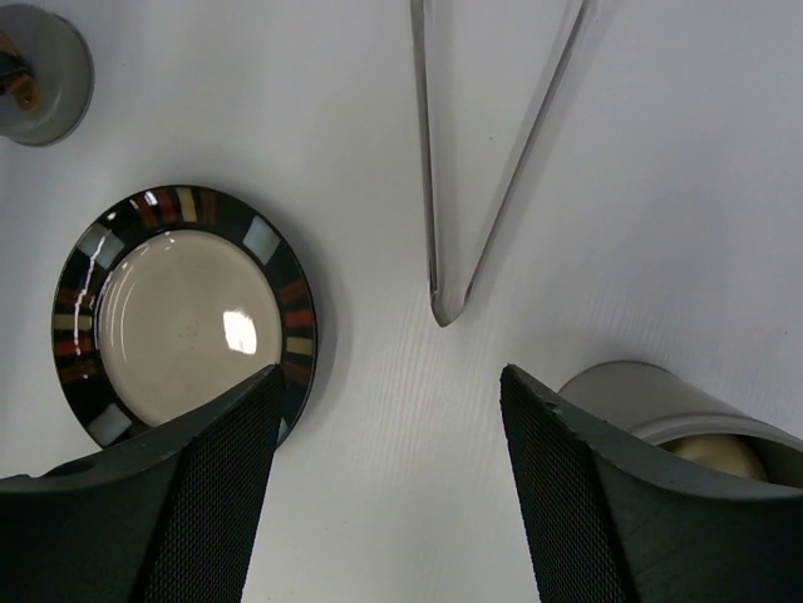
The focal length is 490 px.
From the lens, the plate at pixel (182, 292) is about 37.7 cm away.
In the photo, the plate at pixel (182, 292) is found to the left of the gripper.
